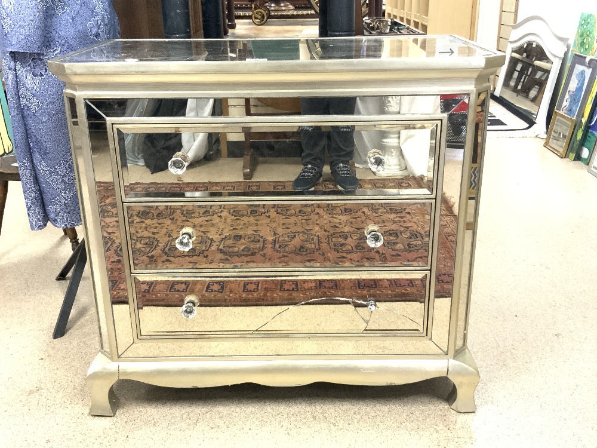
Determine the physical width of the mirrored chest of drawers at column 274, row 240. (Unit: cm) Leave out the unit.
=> 88.3
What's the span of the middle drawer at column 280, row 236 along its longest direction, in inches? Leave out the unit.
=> 27.0
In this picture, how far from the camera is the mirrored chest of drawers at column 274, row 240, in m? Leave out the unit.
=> 1.955
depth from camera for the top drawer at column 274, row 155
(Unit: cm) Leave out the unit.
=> 187.0
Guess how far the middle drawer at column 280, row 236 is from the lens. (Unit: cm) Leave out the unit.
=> 195.2
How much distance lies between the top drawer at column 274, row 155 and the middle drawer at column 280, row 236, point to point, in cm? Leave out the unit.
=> 19.4
